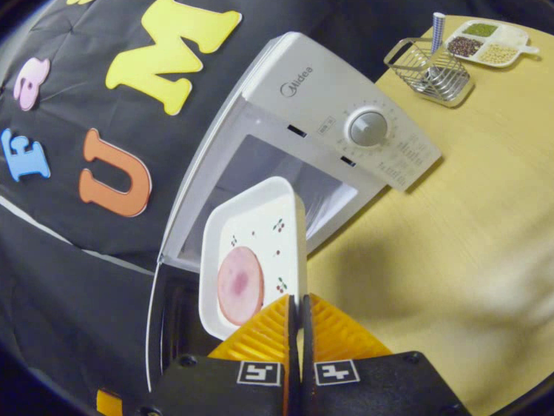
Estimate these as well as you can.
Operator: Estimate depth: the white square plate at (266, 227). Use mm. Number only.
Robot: 219
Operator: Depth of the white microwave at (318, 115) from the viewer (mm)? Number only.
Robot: 199
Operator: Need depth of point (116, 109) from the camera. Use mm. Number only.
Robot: 515
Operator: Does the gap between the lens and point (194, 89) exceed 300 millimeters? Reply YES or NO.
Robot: YES.
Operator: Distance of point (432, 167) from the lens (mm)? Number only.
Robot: 274
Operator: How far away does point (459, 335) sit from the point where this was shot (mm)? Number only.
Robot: 158
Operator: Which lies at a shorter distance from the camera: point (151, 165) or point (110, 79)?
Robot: point (110, 79)
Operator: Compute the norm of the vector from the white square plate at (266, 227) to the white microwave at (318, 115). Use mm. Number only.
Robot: 127
